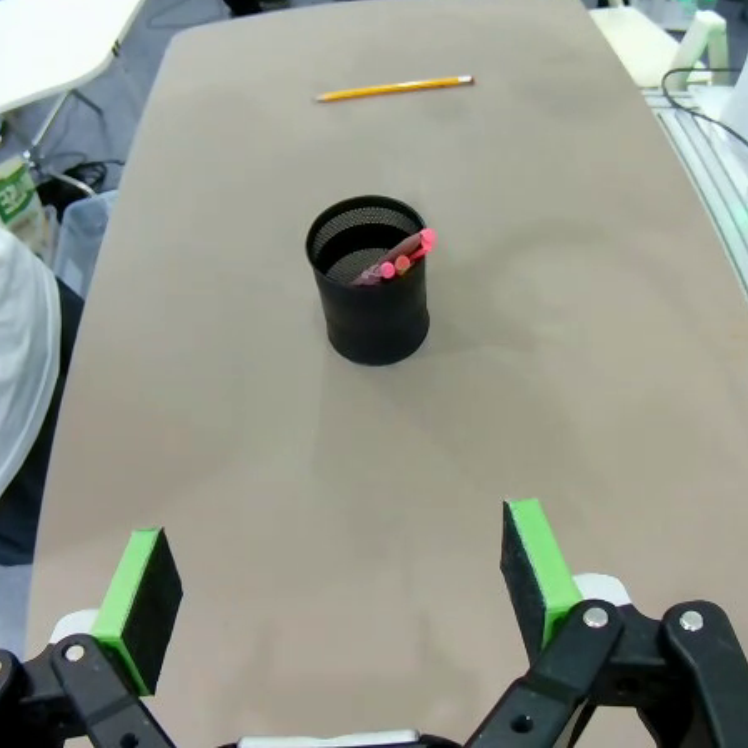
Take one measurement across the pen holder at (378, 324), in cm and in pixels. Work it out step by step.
Real span ≈ 12.3 cm
Edge pixels: (363, 197), (372, 363)
Span in the image = √((372 - 363)² + (363 - 197)²) = 166 px
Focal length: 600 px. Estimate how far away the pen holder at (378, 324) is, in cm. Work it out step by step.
Depth = focal length × real span / span in the image = 600 × 12.3 / 166 = 44.5 cm
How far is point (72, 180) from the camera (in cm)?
194.5
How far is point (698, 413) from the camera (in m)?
0.40
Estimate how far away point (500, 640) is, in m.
0.35
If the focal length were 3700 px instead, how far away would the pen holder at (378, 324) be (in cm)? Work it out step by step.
Depth = focal length × real span / span in the image = 3700 × 12.3 / 166 = 274.2 cm
